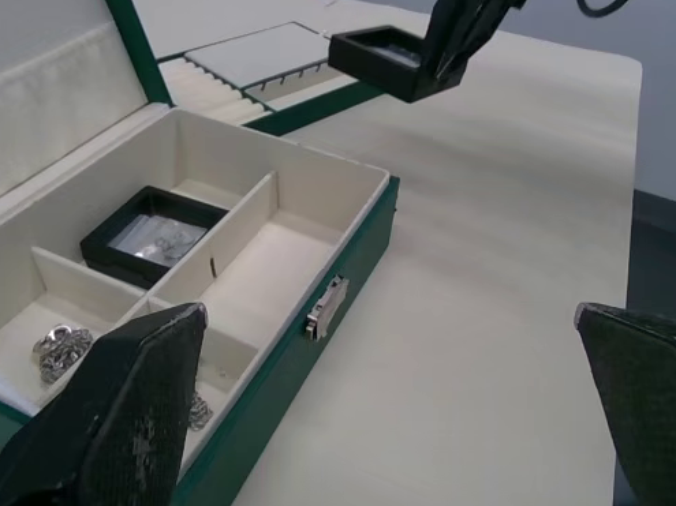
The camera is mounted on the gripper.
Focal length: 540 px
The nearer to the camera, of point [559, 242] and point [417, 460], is point [417, 460].
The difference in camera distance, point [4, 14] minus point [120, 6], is -56 millimetres.
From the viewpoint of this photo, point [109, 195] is 336 millimetres away.
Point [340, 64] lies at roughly 345 millimetres from the camera.
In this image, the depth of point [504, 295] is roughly 342 millimetres.
